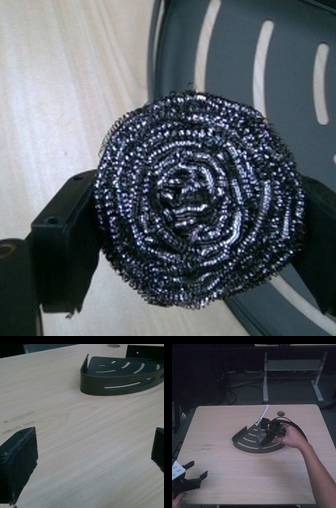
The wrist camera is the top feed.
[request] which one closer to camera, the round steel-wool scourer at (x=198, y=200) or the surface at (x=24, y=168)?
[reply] The round steel-wool scourer at (x=198, y=200), by the look of it.
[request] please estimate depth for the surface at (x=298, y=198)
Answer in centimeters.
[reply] 6.6 cm or so.
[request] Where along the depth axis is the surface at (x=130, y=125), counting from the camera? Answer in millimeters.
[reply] It's roughly 69 mm from the lens.
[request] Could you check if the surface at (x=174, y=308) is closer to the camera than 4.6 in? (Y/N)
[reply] N.
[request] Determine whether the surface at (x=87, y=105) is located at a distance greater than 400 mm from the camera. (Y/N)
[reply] N.
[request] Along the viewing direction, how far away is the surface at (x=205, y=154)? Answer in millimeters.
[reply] I'd say 65 mm.
